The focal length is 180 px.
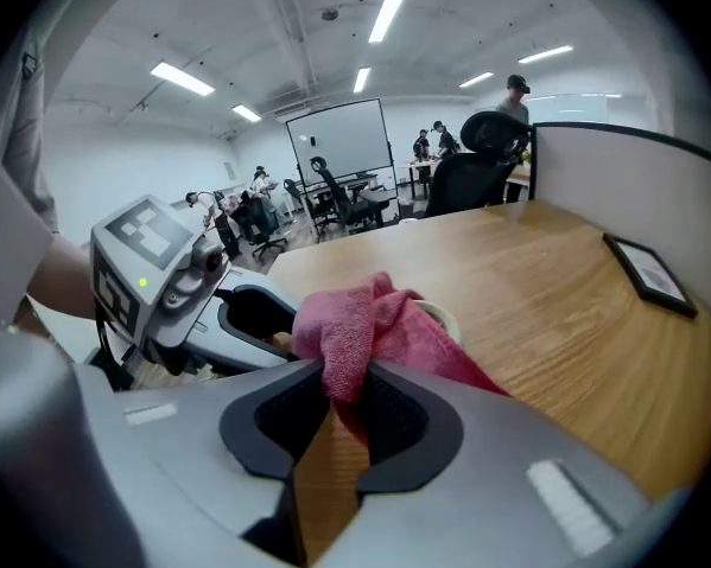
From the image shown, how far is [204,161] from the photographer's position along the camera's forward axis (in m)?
3.09

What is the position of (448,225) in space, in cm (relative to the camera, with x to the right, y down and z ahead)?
(20.3, -12.5, 35.6)

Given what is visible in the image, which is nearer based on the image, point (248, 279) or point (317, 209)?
point (248, 279)

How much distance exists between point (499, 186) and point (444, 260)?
0.78 m

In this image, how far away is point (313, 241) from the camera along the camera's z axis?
2.89 m

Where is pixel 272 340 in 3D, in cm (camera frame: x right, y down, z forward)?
(-9.7, 6.8, 19.4)

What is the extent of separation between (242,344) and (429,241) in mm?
325

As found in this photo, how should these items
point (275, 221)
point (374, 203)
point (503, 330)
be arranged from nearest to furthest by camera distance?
point (503, 330) → point (374, 203) → point (275, 221)

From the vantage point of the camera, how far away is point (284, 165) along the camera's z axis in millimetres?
4509

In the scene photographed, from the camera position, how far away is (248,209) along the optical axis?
210.4cm

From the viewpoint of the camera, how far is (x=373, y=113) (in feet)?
5.63

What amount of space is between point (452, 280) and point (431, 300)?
0.05 metres

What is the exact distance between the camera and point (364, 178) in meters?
2.33

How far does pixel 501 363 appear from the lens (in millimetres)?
124

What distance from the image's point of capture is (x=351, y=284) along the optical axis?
10.50 inches

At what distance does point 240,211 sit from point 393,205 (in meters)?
2.27

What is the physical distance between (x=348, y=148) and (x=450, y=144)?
93.42 inches

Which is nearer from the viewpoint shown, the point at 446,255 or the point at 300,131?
the point at 446,255

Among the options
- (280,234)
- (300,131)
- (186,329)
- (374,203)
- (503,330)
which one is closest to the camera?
(186,329)

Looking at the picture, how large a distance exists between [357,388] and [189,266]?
149 millimetres

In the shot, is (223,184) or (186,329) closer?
(186,329)

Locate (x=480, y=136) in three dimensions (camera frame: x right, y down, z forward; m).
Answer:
(0.402, -0.460, 0.400)

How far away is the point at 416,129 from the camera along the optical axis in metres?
3.82
